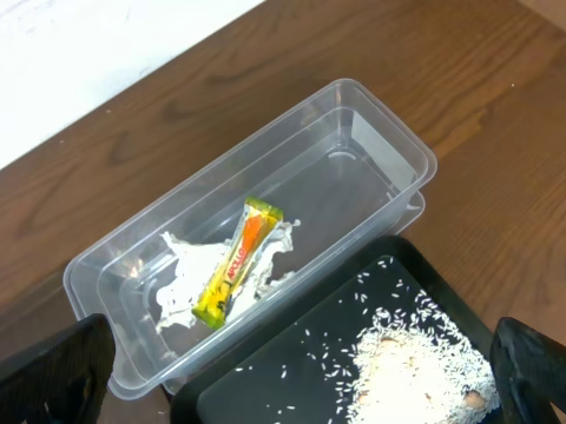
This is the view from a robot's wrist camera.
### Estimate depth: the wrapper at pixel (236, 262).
Roughly 39 cm.

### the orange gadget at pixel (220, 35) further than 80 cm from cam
I don't see an orange gadget.

